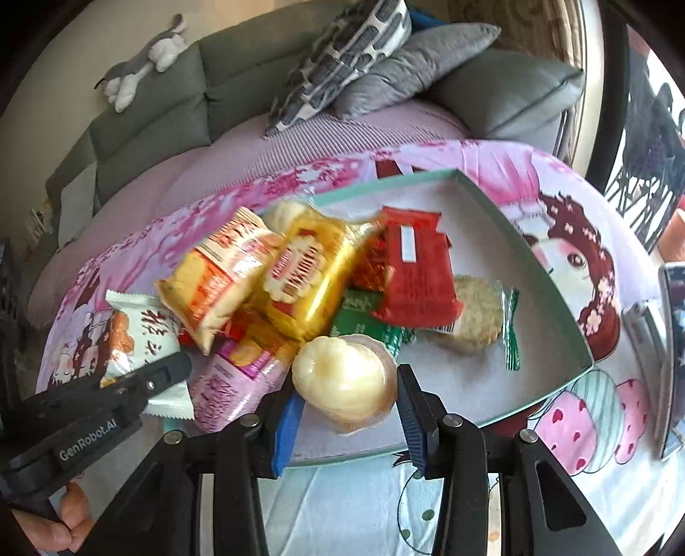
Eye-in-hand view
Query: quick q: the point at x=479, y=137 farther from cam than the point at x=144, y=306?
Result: yes
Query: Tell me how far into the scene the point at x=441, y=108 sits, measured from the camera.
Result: 16.2 inches
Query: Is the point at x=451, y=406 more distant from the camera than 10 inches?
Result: no
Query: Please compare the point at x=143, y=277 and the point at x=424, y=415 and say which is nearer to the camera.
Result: the point at x=424, y=415
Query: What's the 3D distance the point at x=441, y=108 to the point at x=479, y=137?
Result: 5.2 inches
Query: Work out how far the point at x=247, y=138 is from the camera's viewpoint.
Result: 19.5 inches
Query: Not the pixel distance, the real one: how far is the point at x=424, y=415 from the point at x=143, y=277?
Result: 15.9 inches
